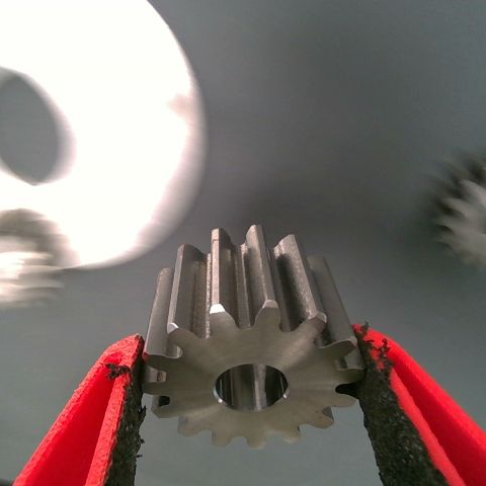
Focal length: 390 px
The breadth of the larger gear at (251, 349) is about 4.3 cm.
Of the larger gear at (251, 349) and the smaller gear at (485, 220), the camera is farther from the smaller gear.
